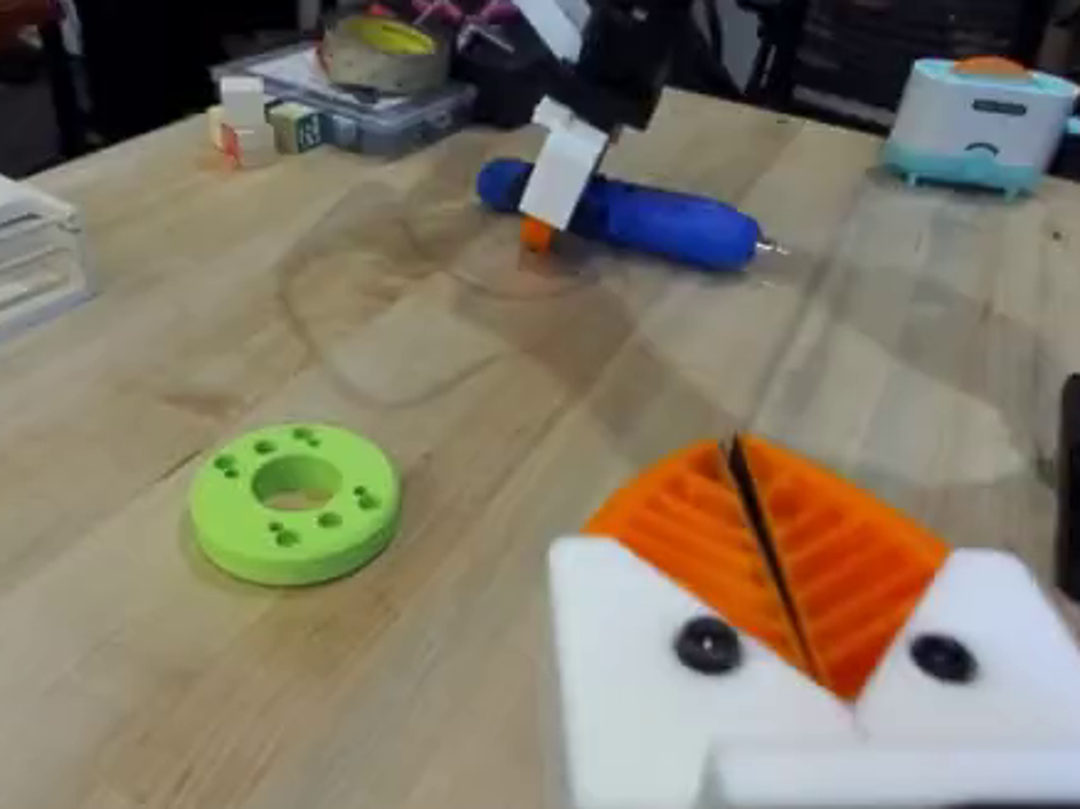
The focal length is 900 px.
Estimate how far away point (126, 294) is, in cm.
53.4
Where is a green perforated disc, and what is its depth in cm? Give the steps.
Position in the image: (299, 484)
Edges: (191, 505), (398, 505)
Size in the image = 398 - 191 = 207 px
Real size ≈ 8.5 cm
Depth = focal length * real size / size in the image = 900 * 8.5 / 207 = 37.0 cm
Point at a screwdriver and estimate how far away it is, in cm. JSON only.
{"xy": [676, 225], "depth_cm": 60.3}
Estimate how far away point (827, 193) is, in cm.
75.7
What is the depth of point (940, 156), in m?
0.763
